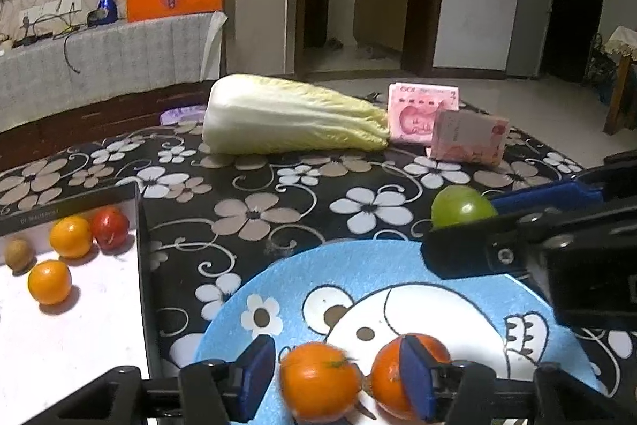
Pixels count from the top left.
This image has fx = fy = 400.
Does the width of the orange tangerine exceed 2 inches?
Answer:
No.
Judging from the image, how far is the orange tangerine at pixel (320, 388) from the black tray at pixel (142, 257)?
Answer:
5.6 inches.
Please report the distance between the lens and the black tray.
Answer:
8.9 inches.
What distance is the round blue plate from the camera at?
Answer:
9.2 inches.
